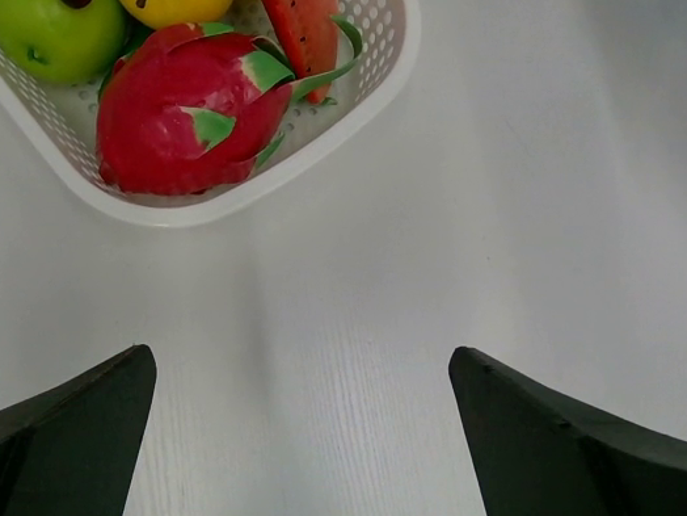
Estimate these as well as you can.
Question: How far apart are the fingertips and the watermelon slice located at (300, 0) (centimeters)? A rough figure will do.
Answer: Around 26 cm, I'd say.

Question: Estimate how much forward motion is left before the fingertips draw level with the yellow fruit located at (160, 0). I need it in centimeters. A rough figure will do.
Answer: It's 23 cm.

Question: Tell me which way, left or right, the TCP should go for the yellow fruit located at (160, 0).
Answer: That's left.

